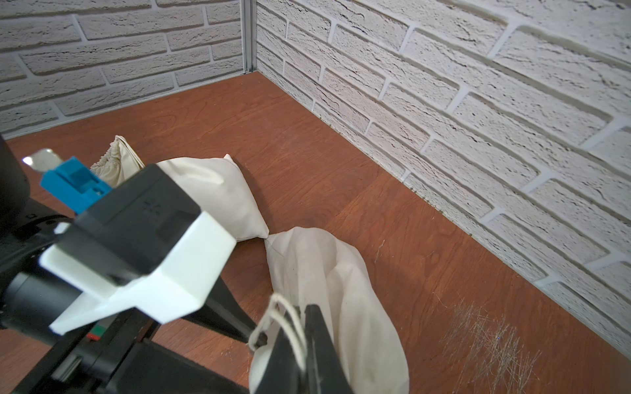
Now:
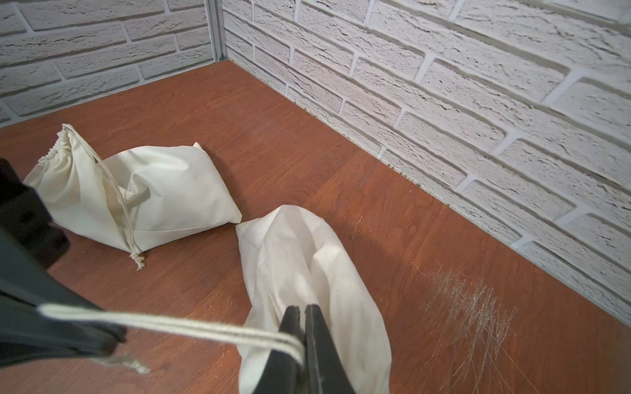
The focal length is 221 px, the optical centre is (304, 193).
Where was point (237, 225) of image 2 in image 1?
[265, 239]
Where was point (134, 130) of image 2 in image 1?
[169, 137]
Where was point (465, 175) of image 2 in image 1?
[492, 208]
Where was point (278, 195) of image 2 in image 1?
[303, 212]
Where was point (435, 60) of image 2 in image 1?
[469, 93]
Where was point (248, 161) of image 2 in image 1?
[275, 175]
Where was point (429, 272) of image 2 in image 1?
[450, 303]
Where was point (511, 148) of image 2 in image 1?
[543, 186]
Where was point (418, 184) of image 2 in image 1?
[441, 211]
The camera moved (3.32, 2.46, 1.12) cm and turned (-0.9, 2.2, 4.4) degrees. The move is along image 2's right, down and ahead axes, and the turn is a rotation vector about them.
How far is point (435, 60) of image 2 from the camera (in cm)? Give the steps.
Match in image 1: (469, 93)
Lens distortion: small, but non-square pixels can throw off triangulation
Depth ≈ 37.3 cm
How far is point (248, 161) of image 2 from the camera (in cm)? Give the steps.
Match in image 1: (275, 175)
Lens distortion: small
Without the rotation = (275, 175) rotated by (0.9, -2.2, -4.4) degrees = (265, 174)
Parallax in x = 265 - 248 = 17 px
Pixels from centre = 265 - 304 = -39 px
Depth = (focal length * move right - pixels from centre * move ahead) / parallax = (221 * 3.32 - (-39) * 1.12) / 17 = (733.72 - (-43.68)) / 17 = 777.4 / 17 = 45.7 cm
